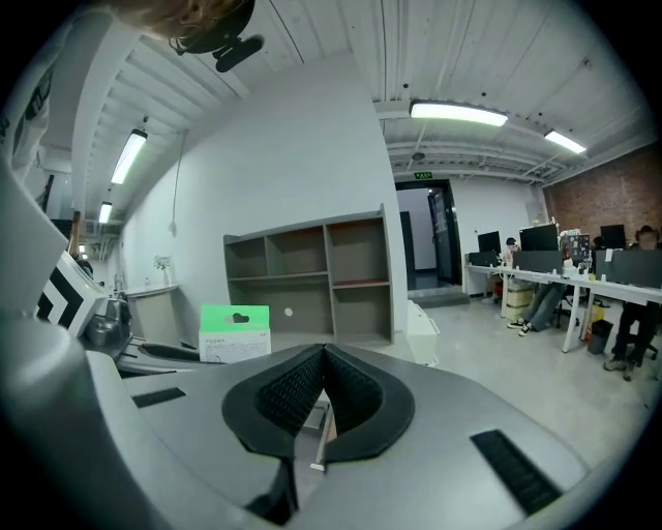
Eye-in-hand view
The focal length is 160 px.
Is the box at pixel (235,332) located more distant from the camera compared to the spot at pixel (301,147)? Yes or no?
No.

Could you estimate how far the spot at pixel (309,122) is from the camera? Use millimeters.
Roughly 762 mm.

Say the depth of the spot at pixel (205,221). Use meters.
Close to 1.004 m.

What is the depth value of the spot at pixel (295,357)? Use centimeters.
It's about 8.7 cm away.

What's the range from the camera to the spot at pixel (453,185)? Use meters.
2.680 m or so.

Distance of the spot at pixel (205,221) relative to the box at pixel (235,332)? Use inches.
approx 50.8 in

